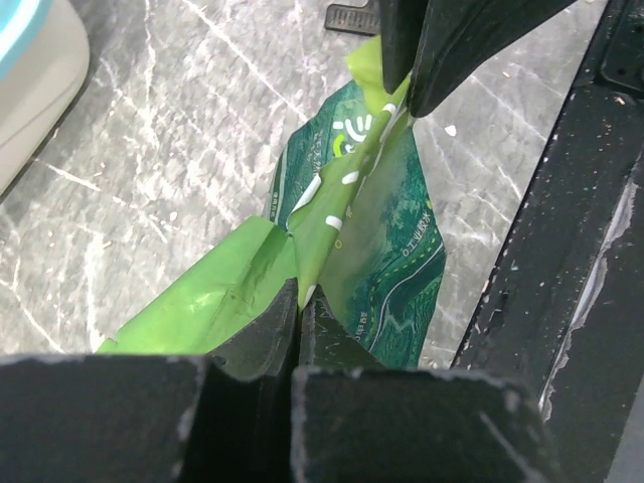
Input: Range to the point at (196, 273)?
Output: Approx. 17.6cm.
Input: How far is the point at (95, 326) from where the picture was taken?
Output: Approx. 32.7cm.
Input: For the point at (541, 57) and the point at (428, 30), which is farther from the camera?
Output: The point at (541, 57).
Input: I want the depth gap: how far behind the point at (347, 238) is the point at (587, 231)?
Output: Approx. 13.2cm.
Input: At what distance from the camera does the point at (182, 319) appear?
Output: Approx. 16.9cm.
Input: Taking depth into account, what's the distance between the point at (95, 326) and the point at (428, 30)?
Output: Approx. 33.2cm.
